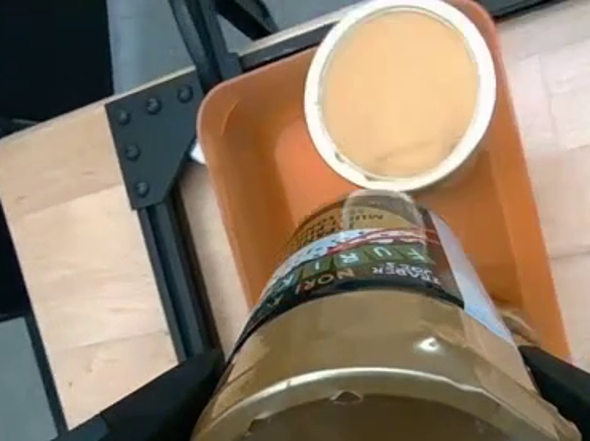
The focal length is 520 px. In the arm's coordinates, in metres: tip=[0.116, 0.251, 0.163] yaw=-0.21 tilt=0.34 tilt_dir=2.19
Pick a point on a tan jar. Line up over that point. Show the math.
Tan jar: at (383, 395)
Where the gripper would land: (362, 379)
Error right in the picture ~ 0.009 m
Error up in the picture ~ 0.010 m (measured parallel to the ground, though from here the point appears below the landing spot)
Picture right, in the arm's axes = (cos(yaw), sin(yaw)) = (cos(-0.21), sin(-0.21)) = (0.978, -0.208)
Picture up, in the arm's axes = (-sin(yaw), cos(yaw)) = (0.208, 0.978)
Move = error right * picture right + error up * picture up = 0.009 * (0.978, -0.208) + 0.010 * (0.208, 0.978) = (0.011, 0.008) m
Goal = tip + move = (0.116, 0.251) + (0.011, 0.008) = (0.127, 0.259) m
Distance to move = sqrt(0.011**2 + 0.008**2) = 0.014 m
Lined up already (within 0.02 m)? 0.014 < 0.02, so yes
